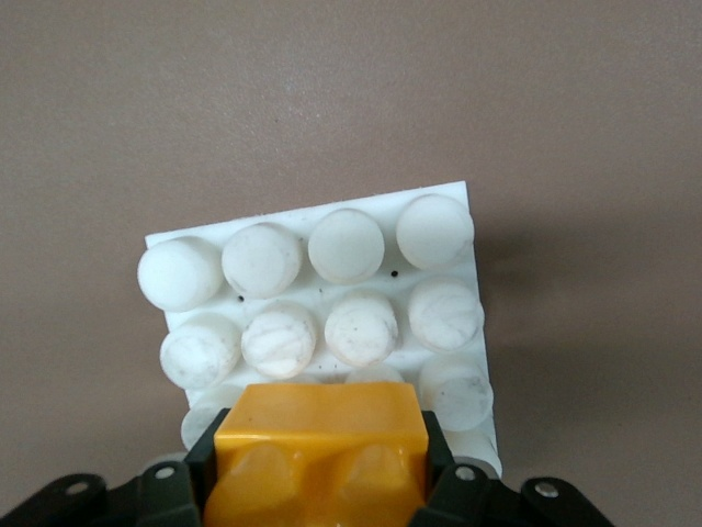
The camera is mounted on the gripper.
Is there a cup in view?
No, there isn't.

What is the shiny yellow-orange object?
Block

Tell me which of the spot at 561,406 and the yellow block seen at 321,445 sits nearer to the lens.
the yellow block seen at 321,445

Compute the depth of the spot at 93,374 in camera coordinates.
18.3 centimeters

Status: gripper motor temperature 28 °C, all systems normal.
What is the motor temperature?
28 °C

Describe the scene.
A white board covered in rows of round, scuffed knobs sits on a plain brown surface. In front of it, a glossy yellow-orange piece sits between black gripper parts at the bottom of the view. A soft shadow falls to the right.

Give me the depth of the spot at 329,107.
15.7 centimeters

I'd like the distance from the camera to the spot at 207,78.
15.6 centimeters

